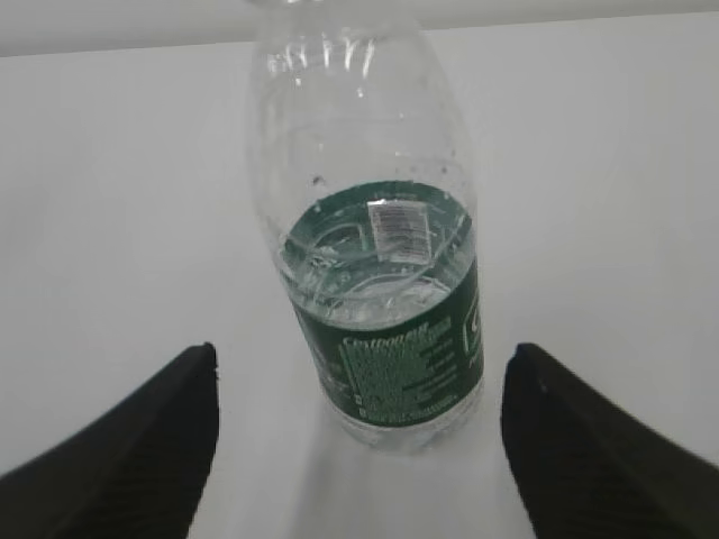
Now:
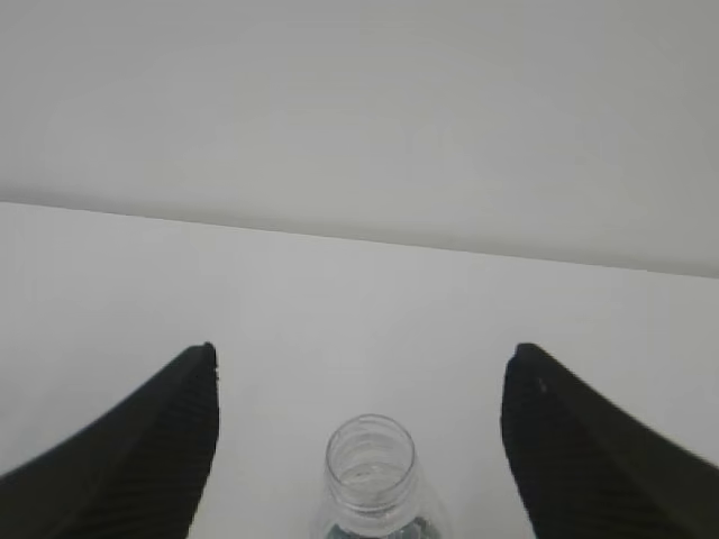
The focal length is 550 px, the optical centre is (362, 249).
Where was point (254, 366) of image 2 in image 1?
[228, 162]
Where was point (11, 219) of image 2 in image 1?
out of view
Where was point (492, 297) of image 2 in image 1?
[507, 65]
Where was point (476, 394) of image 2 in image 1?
[494, 154]
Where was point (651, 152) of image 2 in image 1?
out of view
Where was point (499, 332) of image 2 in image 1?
[518, 95]
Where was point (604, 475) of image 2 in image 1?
on the gripper
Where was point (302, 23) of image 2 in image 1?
out of view
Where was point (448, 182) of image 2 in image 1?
out of view
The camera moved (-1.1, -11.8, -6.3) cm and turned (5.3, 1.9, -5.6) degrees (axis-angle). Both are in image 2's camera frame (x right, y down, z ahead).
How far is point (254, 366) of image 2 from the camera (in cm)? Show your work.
Match in image 1: (228, 162)
Lens distortion: small
Corrected for the turn = (228, 162) rotated by (-5.3, -1.9, 5.6) degrees = (217, 200)
Shift in y = 200 - 366 = -166 px
Pixels from centre = 200 - 249 = -49 px
Depth = (focal length · move down - pixels from centre · move ahead) / shift = (550 · (-11.8) - (-49) · (-6.3)) / (-166) = (-6490 - 308.7) / (-166) = -6798.7 / (-166) = 41.0 cm
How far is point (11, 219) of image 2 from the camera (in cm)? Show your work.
Match in image 1: out of view, so can't triangulate
Depth by eye ≈ 57.5 cm
